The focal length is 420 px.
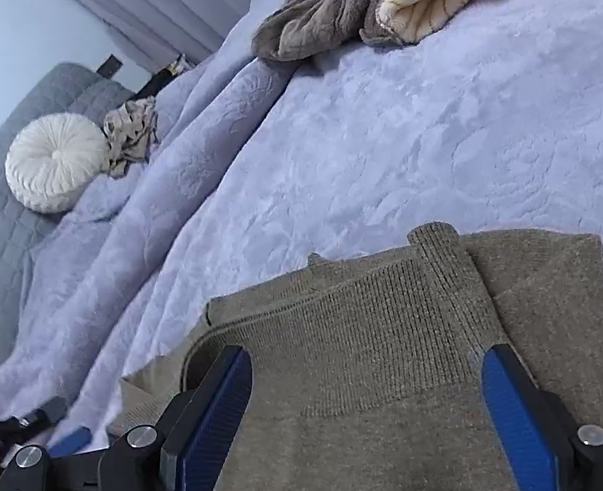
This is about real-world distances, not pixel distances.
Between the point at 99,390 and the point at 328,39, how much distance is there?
531 mm

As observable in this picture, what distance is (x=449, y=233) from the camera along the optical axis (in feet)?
0.62

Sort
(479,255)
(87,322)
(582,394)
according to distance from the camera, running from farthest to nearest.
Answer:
(87,322)
(479,255)
(582,394)

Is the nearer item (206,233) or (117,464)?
(117,464)

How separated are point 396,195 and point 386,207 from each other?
0.01 m

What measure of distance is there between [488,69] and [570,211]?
0.13 m

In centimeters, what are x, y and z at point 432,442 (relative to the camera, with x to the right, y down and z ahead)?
(5.7, 9.0, 16.9)

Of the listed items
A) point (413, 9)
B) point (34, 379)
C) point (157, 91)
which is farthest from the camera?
point (157, 91)

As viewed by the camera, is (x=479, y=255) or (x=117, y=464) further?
(x=479, y=255)

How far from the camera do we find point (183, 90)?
124.4cm

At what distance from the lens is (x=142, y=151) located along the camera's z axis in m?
1.08

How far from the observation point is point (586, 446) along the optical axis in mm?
61

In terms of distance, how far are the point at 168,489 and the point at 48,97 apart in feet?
5.64

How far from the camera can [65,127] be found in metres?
1.21

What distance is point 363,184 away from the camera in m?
0.31

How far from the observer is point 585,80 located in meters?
0.19

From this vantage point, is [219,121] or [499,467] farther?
[219,121]

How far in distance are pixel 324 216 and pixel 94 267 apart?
1.329ft

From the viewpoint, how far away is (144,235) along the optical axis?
544 mm

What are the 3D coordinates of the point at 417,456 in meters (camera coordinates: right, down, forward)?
(0.051, 0.098, 0.171)

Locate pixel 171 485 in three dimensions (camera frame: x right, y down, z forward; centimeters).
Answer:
(-2.6, 4.5, 6.8)

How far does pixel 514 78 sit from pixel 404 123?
96 millimetres
